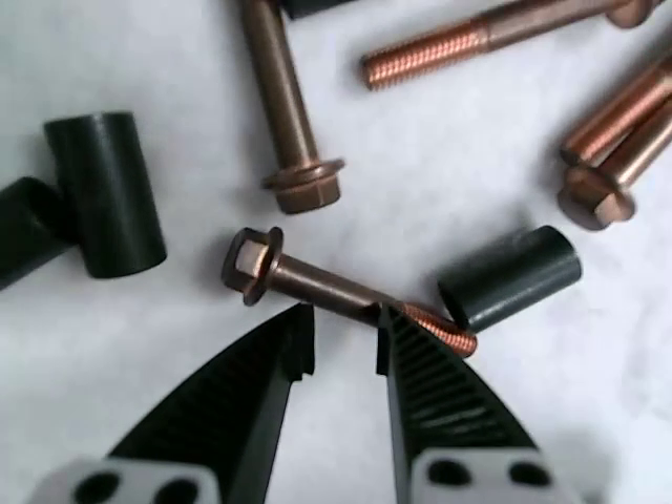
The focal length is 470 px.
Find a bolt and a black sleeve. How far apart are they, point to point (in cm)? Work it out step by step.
Bolt: at (316, 281), depth: about 12.1 cm
Black sleeve: at (509, 275), depth: about 12.3 cm
Difference in the image plane: about 5.0 cm
Depth difference = 12.3 - 12.1 = 0.2 cm
Straight-line distance = sqrt(difference in the image plane^2 + depth difference^2) = sqrt(5.0^2 + 0.2^2) = 5.0 cm
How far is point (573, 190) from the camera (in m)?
0.123
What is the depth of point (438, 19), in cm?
11.7
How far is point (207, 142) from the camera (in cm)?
11.5
